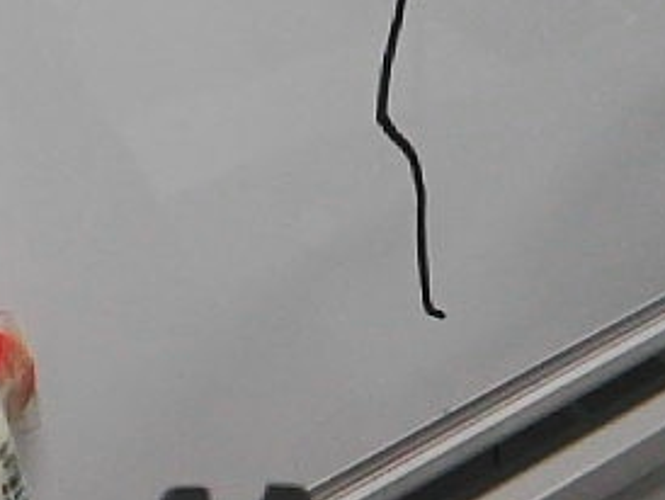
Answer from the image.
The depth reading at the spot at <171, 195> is 27.8 cm.
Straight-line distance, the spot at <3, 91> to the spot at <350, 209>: 10.1 cm.
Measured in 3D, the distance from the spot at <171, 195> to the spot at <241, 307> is 4.2 cm.
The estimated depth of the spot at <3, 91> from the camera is 24.4 cm.
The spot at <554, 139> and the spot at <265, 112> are 9.5 cm apart.
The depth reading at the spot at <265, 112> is 28.2 cm.
